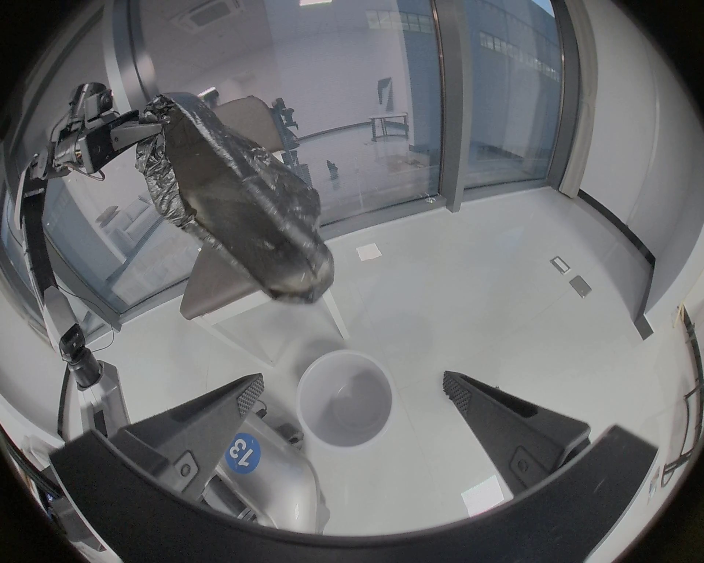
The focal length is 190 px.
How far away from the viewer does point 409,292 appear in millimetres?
814

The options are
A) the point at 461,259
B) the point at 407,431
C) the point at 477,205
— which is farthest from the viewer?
the point at 477,205

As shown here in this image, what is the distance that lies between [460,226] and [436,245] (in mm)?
265

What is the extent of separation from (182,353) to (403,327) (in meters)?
1.152

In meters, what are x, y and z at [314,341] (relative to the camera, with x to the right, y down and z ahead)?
(-0.149, 0.242, 0.741)

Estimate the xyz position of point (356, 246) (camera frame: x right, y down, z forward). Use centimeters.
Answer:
(2.6, -20.0, 107.6)

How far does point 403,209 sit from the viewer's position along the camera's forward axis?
3.796 ft

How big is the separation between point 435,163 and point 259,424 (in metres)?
1.519

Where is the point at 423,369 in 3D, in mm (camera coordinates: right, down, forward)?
(247, 302, 597)

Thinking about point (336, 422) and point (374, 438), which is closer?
point (374, 438)

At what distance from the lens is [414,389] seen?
561 mm

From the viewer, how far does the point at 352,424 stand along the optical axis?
0.511m

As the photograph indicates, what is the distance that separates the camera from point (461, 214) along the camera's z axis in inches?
44.24

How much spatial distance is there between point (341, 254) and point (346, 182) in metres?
0.421

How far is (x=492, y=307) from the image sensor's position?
68.5 cm

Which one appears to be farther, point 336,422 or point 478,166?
point 478,166

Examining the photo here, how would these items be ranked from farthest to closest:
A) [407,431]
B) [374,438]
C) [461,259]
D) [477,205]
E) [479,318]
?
1. [477,205]
2. [461,259]
3. [479,318]
4. [407,431]
5. [374,438]

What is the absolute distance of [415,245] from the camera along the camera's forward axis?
1000mm

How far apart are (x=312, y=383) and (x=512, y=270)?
3.318 feet

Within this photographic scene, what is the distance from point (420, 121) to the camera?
0.840m

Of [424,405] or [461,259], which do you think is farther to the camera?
[461,259]

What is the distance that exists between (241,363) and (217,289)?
1.708ft

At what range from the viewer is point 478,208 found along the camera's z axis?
1.151 metres
